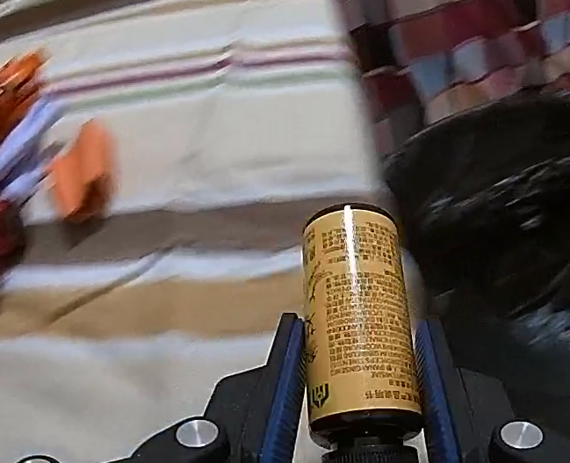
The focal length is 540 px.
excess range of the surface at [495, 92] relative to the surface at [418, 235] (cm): 36
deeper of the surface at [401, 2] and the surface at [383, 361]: surface at [401, 2]
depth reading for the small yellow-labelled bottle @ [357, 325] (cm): 11
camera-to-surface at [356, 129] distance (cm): 24
